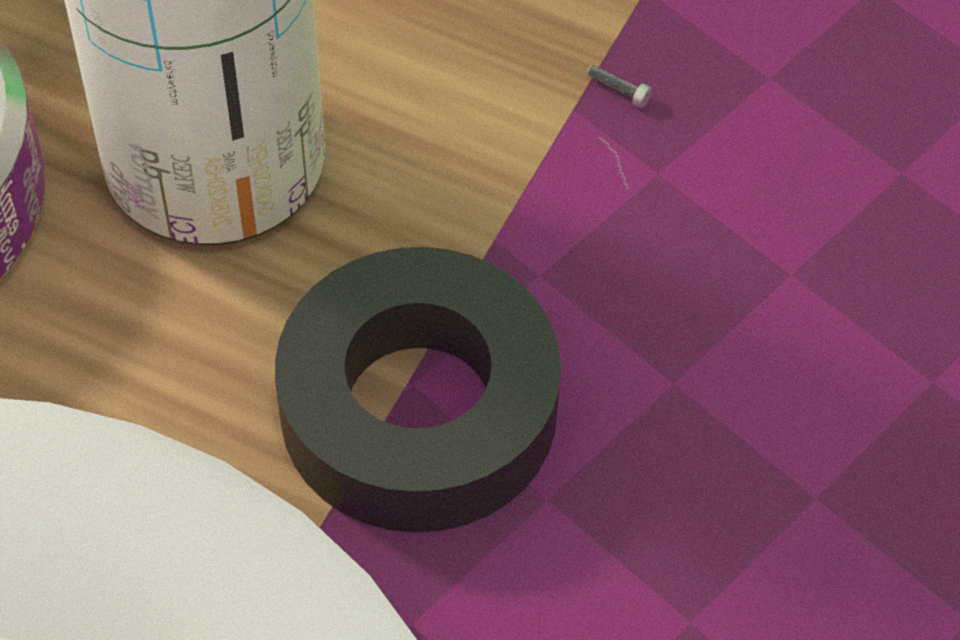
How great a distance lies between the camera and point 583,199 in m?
0.51

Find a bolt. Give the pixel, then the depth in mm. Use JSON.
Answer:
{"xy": [622, 86], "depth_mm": 527}

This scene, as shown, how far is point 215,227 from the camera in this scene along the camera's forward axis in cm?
49.4

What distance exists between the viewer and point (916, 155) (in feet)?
1.71

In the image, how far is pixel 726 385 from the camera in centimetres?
48.6

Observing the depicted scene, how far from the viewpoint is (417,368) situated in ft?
1.60

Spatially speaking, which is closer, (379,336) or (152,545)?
(152,545)

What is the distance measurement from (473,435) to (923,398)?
4.17 inches

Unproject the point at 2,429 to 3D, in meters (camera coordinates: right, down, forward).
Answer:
(-0.103, 0.024, 0.462)

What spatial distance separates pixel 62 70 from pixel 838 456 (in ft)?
0.70

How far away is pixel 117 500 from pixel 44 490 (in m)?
0.02

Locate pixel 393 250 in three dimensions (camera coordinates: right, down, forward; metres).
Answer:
(-0.019, -0.016, 0.482)

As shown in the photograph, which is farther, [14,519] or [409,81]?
[409,81]

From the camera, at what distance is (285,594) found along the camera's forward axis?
443mm

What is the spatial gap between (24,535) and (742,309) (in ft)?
0.56

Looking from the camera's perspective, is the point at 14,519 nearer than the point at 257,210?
Yes

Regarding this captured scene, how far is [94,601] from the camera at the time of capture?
446mm

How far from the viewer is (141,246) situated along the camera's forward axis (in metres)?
0.50
